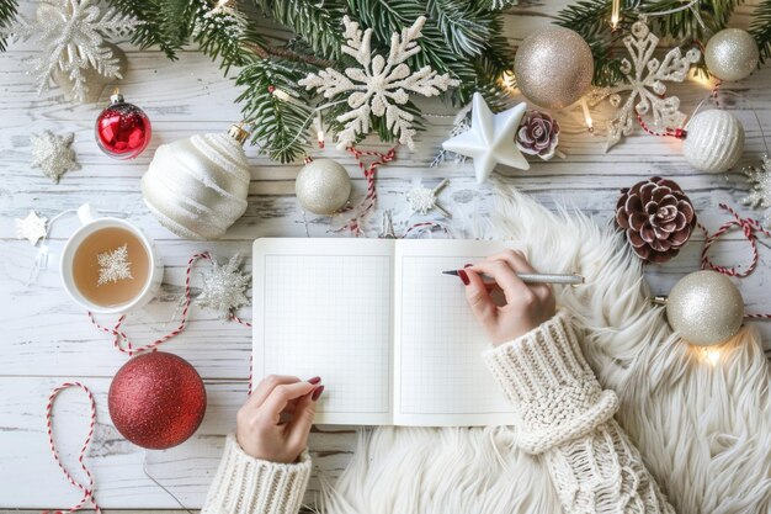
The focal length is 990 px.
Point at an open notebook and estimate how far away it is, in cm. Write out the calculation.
Position in the image: (375, 329)
Endpoints: (254, 275), (510, 408)
Span in the image = √((510 − 254)² + (408 − 275)²) = 288 px
Physical span ≈ 30.9 cm
Depth = focal length × physical span ÷ span in the image = 990 × 30.9 ÷ 288 = 106.2 cm
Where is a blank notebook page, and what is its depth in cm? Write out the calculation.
Position in the image: (442, 339)
Endpoints: (427, 240), (452, 423)
Span in the image = √((452 − 427)² + (423 − 240)²) = 185 px
Physical span ≈ 19.6 cm
Depth = focal length × physical span ÷ span in the image = 990 × 19.6 ÷ 185 = 104.9 cm
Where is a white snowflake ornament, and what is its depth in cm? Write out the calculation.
Position in the image: (378, 83)
Endpoints: (326, 97), (427, 65)
Span in the image = √((427 − 326)² + (97 − 65)²) = 106 px
Physical span ≈ 11.0 cm
Depth = focal length × physical span ÷ span in the image = 990 × 11.0 ÷ 106 = 102.7 cm
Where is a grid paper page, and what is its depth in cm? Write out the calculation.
Position in the image: (330, 329)
Endpoints: (285, 248), (370, 422)
Span in the image = √((370 − 285)² + (422 − 248)²) = 194 px
Physical span ≈ 20.7 cm
Depth = focal length × physical span ÷ span in the image = 990 × 20.7 ÷ 194 = 105.6 cm
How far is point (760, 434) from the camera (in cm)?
104.1
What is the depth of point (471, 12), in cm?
102.4
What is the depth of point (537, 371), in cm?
101.7
